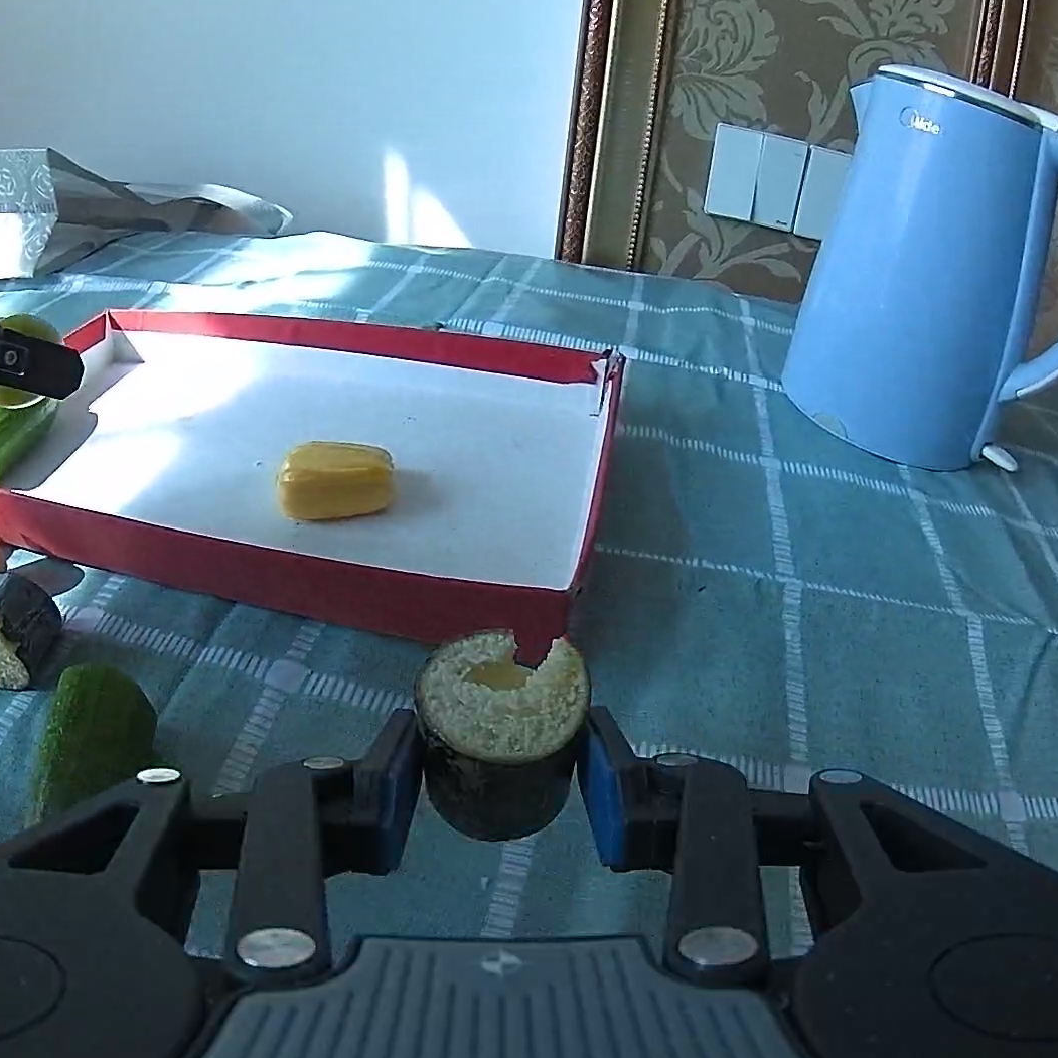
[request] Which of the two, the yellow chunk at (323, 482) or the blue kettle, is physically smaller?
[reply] the yellow chunk
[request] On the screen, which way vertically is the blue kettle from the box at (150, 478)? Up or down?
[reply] up
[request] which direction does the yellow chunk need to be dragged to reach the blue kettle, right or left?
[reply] right
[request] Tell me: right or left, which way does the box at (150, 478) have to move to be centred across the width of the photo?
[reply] right
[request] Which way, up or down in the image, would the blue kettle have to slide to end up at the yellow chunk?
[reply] down
